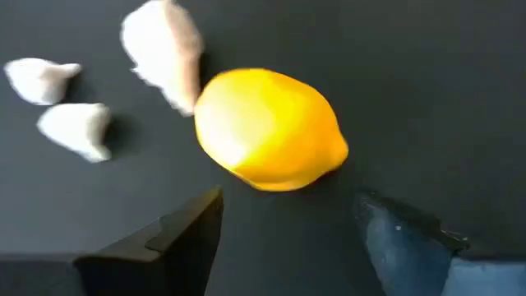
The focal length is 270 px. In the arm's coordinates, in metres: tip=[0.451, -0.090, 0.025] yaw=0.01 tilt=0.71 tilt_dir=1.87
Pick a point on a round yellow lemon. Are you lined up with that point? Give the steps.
Round yellow lemon: at (269, 130)
Spot straight below the gripper: (298, 204)
Offset right in the picture ≈ -0.003 m
Offset up in the picture ≈ 0.021 m
Picture right, in the arm's axes = (cos(yaw), sin(yaw)) = (cos(0.01), sin(0.01)) = (1.000, 0.010)
Picture up, in the arm's axes = (-sin(yaw), cos(yaw)) = (-0.010, 1.000)
Move = offset right × picture right + offset up × picture up = -0.003 × (1.000, 0.010) + 0.021 × (-0.010, 1.000) = (-0.003, 0.021) m
New position = tip + move = (0.451, -0.090) + (-0.003, 0.021) = (0.448, -0.069) m
Length of the move = √((-0.003)² + 0.021²) = 0.021 m
Lined up (within 0.02 m)? 0.021 ≥ 0.02, so no
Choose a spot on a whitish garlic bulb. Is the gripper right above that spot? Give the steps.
Whitish garlic bulb: at (168, 53)
Spot straight below the gripper: (298, 204)
Offset right in the picture ≈ -0.066 m
Offset up in the picture ≈ 0.084 m
Picture right, in the arm's axes = (cos(yaw), sin(yaw)) = (cos(0.01), sin(0.01)) = (1.000, 0.010)
Picture up, in the arm's axes = (-sin(yaw), cos(yaw)) = (-0.010, 1.000)
Move = offset right × picture right + offset up × picture up = -0.066 × (1.000, 0.010) + 0.084 × (-0.010, 1.000) = (-0.067, 0.083) m
New position = tip + move = (0.451, -0.090) + (-0.067, 0.083) = (0.384, -0.007) m
Length of the move = √((-0.067)² + 0.083²) = 0.107 m
Lined up (within 0.02 m)? 0.107 ≥ 0.02, so no
